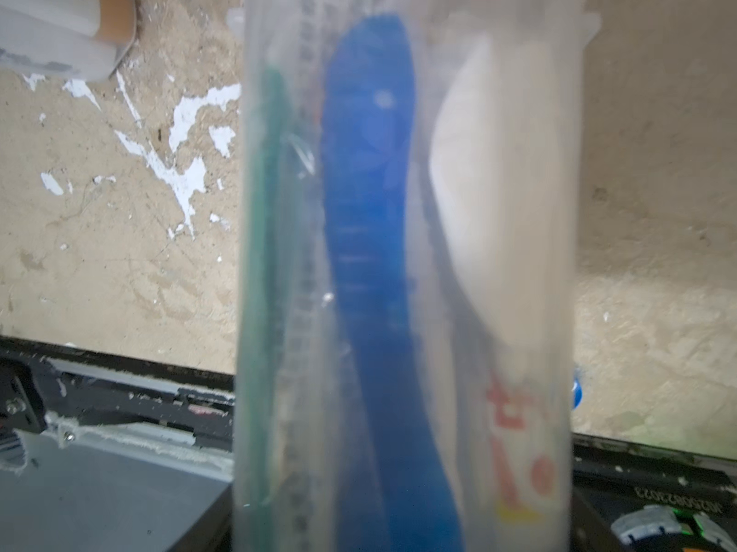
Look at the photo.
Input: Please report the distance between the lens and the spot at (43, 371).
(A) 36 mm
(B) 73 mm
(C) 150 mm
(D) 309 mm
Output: (D)
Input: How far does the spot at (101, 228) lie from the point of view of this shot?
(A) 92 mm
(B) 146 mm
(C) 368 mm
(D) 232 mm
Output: (D)
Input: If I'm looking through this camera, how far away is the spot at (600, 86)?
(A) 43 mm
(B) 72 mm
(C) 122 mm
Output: (C)
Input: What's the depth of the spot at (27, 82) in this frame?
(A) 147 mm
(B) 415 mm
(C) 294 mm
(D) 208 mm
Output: (D)
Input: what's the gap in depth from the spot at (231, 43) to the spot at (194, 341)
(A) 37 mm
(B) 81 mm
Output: (B)
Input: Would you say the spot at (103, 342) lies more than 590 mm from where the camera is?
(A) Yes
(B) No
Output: (B)
